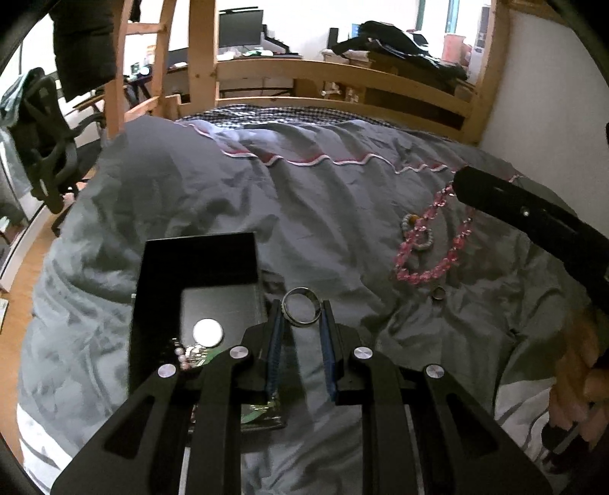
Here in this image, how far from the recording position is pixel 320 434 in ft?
0.519

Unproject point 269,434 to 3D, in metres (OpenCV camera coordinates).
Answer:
(-0.029, 0.158, 0.159)

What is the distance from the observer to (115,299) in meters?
0.193

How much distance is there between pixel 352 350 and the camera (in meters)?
0.079

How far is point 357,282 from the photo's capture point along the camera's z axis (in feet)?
0.825

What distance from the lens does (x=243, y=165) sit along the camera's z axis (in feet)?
1.178

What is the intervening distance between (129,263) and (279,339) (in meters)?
0.215

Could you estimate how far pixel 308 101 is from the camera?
677 millimetres

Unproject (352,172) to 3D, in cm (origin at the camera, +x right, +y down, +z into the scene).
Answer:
(8.5, -13.8, 37.6)

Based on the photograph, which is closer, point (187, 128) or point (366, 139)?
point (187, 128)

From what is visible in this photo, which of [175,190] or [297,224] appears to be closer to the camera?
[175,190]

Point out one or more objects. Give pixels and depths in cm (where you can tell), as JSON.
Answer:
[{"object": "open black jewelry box", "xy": [198, 266], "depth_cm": 23.0}, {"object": "pale bead bracelet", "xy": [416, 240]}, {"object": "grey quilt", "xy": [304, 213], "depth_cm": 31.5}, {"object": "silver ring", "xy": [302, 306]}, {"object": "wooden bed rail", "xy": [342, 76], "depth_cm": 60.5}, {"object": "small ring", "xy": [438, 292]}]

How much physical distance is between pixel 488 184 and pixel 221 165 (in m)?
0.325

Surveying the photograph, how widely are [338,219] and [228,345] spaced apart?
0.206 metres

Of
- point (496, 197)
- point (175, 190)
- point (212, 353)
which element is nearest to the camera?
point (496, 197)

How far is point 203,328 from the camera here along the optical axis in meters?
0.214

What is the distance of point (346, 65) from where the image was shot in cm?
57.3

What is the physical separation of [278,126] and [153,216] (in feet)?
1.226
